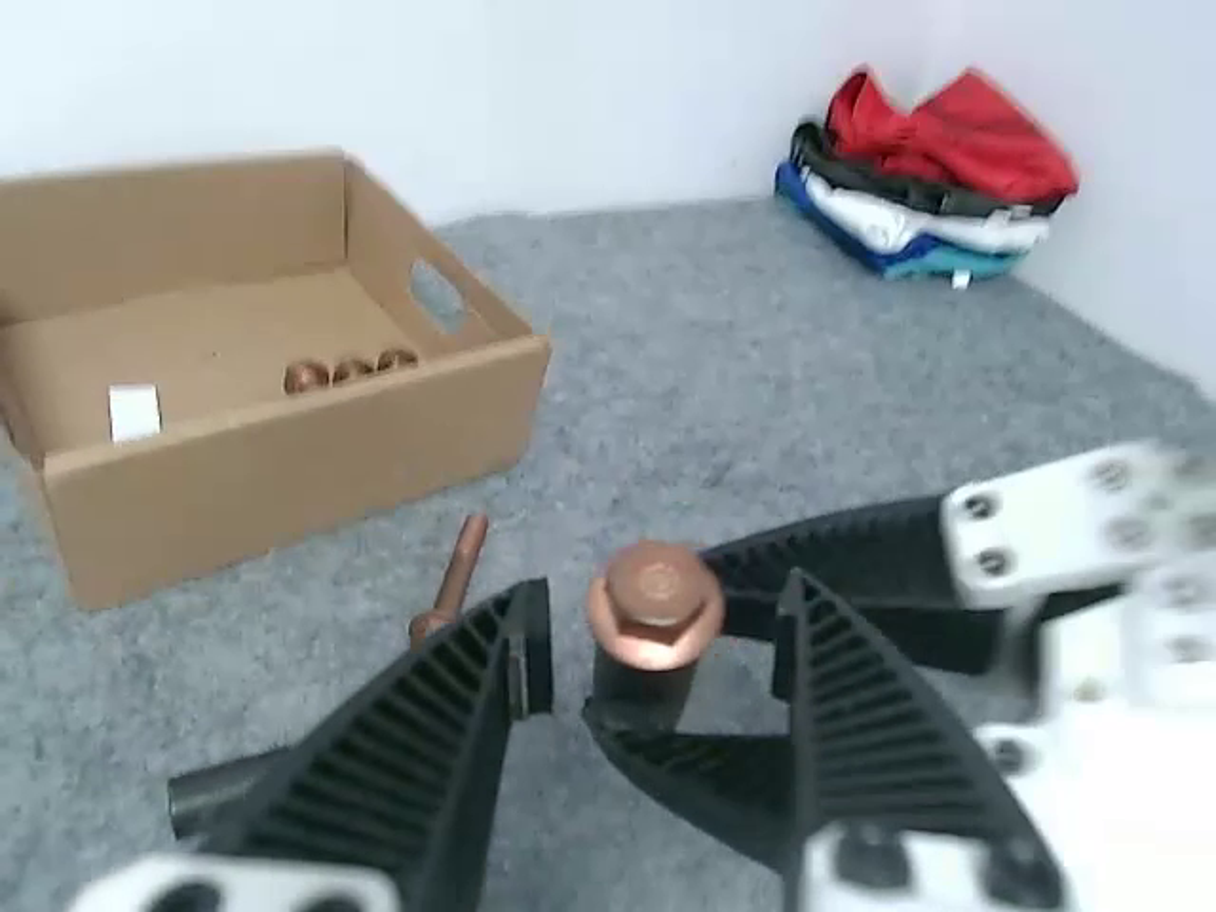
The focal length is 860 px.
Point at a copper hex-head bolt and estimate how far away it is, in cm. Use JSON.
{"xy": [656, 603], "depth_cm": 13.3}
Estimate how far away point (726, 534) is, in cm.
39.8
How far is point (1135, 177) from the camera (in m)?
0.626
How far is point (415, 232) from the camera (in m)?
0.425
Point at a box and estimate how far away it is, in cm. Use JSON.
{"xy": [187, 280], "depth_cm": 44.0}
